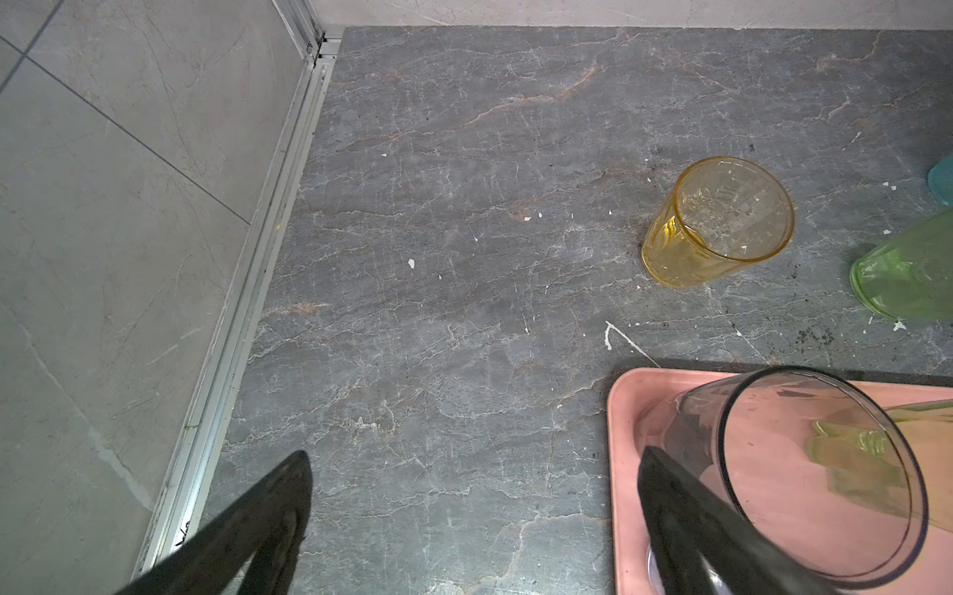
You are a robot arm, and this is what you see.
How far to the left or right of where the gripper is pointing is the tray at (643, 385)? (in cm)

right: 14.9 centimetres

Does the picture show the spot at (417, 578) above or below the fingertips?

below

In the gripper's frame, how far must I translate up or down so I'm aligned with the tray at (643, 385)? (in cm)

down: 11.8 centimetres

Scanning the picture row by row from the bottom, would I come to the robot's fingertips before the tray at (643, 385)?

yes

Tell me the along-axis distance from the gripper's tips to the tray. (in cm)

16.0 centimetres

